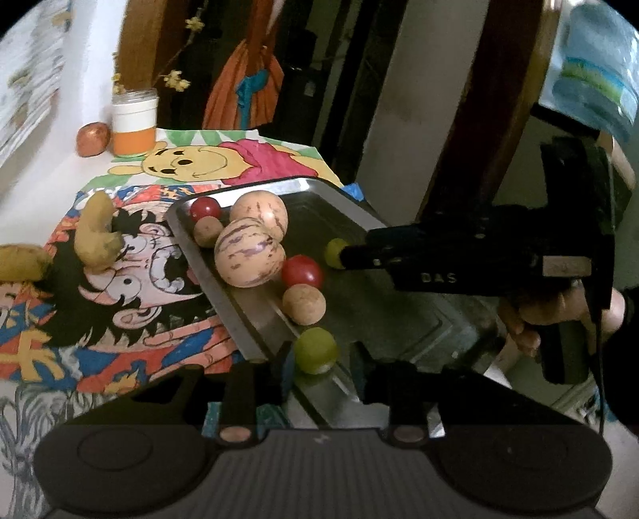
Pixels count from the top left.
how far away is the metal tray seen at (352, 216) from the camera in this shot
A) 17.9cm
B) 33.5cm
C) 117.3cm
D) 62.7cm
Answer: B
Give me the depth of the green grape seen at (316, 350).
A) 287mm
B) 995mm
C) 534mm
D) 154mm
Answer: D
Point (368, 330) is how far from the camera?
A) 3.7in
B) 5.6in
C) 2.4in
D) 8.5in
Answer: D
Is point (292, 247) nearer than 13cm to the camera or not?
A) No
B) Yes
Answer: A
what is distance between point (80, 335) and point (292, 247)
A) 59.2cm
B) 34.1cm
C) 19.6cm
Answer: C
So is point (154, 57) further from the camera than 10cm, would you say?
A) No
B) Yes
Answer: B
